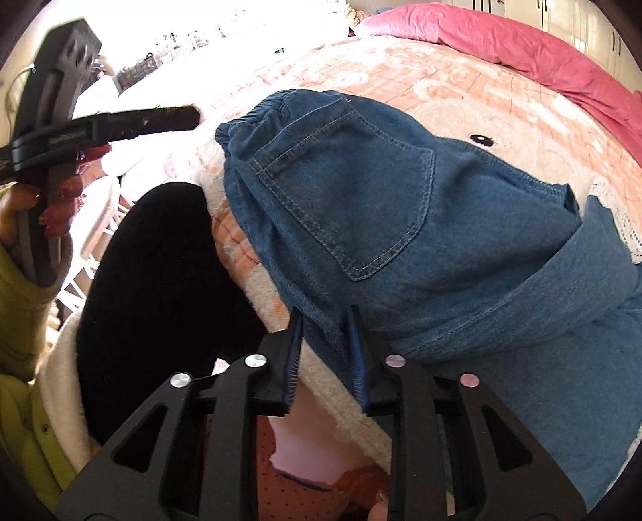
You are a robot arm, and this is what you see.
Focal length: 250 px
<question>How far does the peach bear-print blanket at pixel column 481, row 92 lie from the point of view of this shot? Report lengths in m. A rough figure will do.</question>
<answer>0.27</answer>
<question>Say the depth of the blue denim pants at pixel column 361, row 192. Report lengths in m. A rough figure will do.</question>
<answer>0.14</answer>
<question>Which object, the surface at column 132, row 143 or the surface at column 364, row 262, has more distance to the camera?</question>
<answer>surface at column 132, row 143</answer>
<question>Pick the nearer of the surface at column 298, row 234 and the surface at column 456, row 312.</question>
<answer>surface at column 456, row 312</answer>
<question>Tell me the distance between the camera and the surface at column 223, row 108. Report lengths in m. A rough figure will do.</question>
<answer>0.32</answer>
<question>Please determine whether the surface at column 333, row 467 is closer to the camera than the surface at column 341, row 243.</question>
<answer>nope</answer>
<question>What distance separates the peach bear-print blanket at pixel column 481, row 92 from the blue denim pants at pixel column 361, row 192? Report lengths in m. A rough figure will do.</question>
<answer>0.35</answer>
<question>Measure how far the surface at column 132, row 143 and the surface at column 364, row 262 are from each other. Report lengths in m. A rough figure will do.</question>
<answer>1.34</answer>
